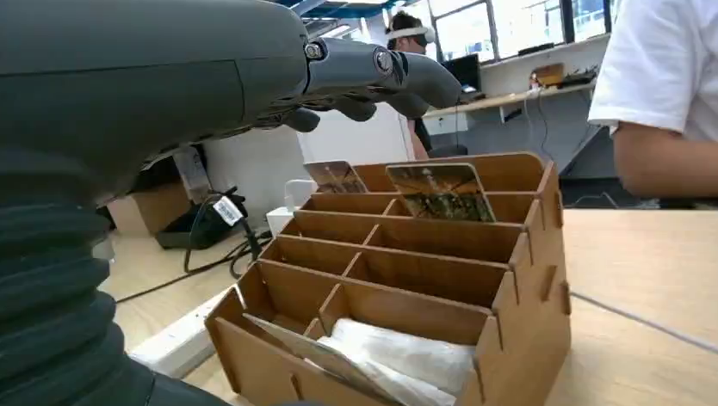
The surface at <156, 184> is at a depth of 30.4 in.
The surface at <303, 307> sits 10.0 in from the camera.
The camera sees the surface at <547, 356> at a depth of 8.2 in.
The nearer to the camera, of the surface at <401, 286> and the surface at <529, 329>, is the surface at <529, 329>.
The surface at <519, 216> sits 7.9 in from the camera.
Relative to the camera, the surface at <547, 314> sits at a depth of 8.1 in.
